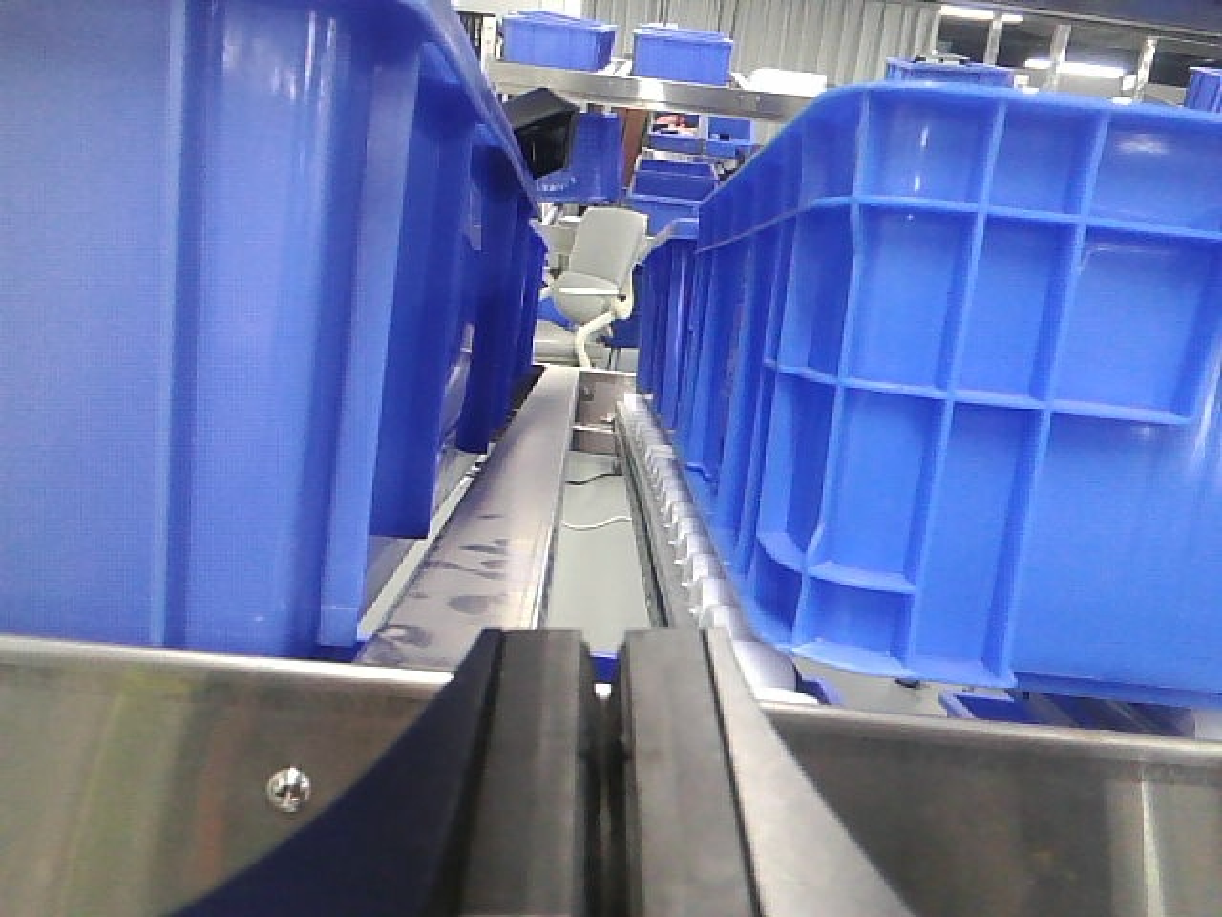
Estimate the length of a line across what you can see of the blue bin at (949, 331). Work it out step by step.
Physical size: about 15.5 cm
Opposite edges: (949, 86), (949, 681)
Apparent size = 681 - 86 = 595 px
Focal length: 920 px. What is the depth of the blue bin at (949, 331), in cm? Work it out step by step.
Depth = focal length * physical size / apparent size = 920 * 15.5 / 595 = 24.0 cm
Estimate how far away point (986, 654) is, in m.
0.25
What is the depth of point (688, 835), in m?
0.07
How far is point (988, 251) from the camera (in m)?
0.24
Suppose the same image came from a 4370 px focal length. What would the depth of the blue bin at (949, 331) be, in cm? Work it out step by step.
Depth = focal length * physical size / apparent size = 4370 * 15.5 / 595 = 113.8 cm
